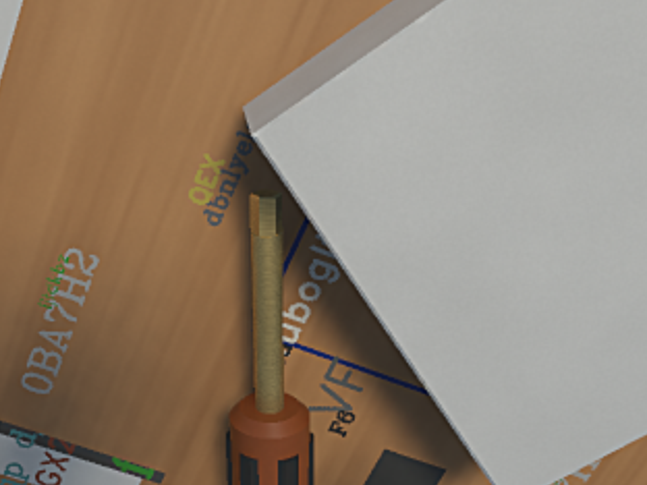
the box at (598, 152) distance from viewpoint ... 6.6 inches
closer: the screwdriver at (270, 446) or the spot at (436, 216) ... the spot at (436, 216)
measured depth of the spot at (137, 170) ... 7.4 inches
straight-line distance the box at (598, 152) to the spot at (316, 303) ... 3.2 inches
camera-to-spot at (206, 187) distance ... 7.6 inches
